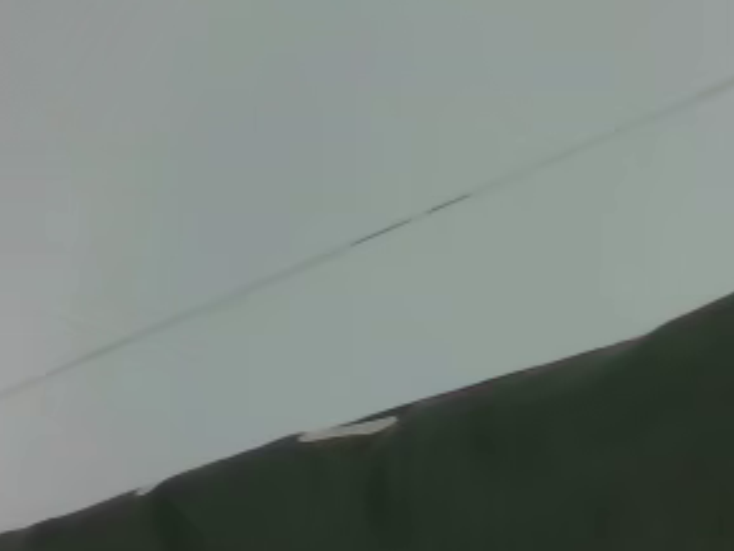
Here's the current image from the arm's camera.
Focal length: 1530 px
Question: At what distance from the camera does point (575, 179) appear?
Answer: Somewhere near 415 mm.

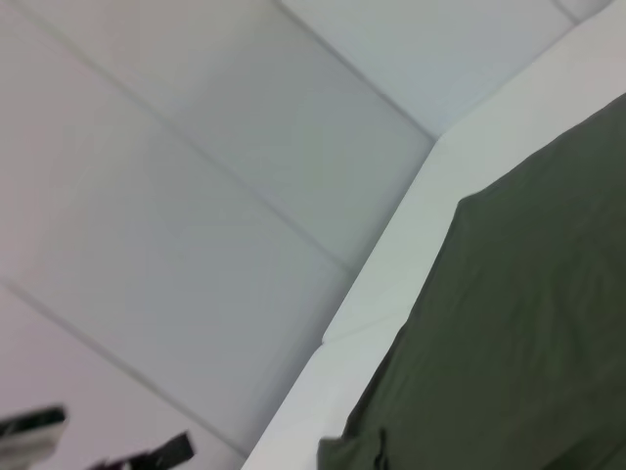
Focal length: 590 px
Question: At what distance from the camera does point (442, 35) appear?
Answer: Somewhere near 1110 mm.

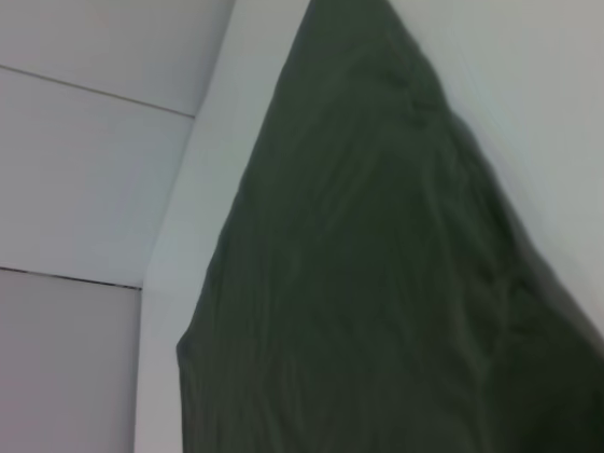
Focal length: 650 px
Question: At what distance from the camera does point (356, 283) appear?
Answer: Somewhere near 380 mm.

